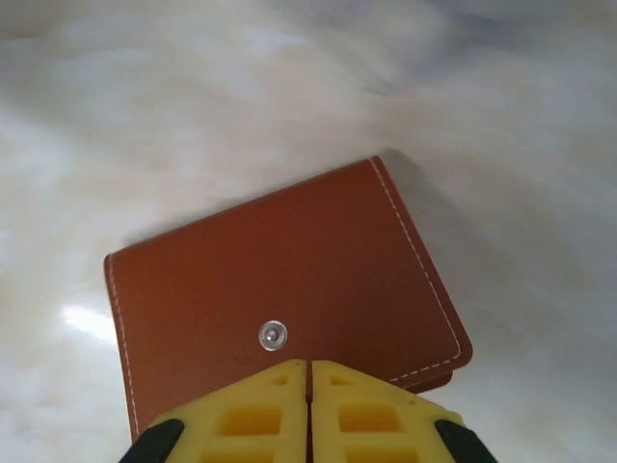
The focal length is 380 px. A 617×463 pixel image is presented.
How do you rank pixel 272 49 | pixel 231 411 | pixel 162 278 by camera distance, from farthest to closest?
pixel 272 49 > pixel 162 278 > pixel 231 411

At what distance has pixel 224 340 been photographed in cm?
11.5

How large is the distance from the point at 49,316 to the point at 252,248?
96 millimetres

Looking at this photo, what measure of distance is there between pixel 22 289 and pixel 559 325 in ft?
0.688

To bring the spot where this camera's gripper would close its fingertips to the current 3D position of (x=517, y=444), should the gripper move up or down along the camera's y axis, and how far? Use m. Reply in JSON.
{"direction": "down", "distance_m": 0.043}

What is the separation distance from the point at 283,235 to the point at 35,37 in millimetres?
132

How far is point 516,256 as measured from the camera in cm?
14.0

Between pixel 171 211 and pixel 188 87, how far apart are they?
0.049m

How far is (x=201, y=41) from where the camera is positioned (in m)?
0.146

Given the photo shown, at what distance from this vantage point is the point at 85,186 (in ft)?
0.491

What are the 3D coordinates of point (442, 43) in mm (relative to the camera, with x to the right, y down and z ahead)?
(50, -72, 140)

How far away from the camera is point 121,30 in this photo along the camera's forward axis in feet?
0.486

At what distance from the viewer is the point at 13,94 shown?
0.151 metres

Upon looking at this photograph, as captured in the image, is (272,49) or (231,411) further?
(272,49)

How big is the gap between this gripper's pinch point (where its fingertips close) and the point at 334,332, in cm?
1.9

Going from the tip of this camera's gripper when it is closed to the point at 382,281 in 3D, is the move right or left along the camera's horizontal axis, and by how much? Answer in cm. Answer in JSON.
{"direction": "right", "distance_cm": 2.1}

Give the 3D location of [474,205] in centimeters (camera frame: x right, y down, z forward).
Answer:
(6.2, -1.1, 14.0)

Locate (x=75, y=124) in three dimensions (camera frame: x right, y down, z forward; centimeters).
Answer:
(-9.3, -4.4, 15.0)

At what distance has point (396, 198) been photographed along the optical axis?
0.391ft

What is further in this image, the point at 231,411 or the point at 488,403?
the point at 488,403

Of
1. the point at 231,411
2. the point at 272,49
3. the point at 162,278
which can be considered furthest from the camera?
the point at 272,49

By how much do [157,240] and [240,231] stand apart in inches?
1.17

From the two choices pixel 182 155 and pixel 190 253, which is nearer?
pixel 190 253

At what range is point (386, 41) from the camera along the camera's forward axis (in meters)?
0.141

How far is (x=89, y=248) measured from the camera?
150mm

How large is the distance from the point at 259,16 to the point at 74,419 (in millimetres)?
175

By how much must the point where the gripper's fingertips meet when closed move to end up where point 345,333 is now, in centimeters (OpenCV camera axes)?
(1.0, -0.7, 1.6)
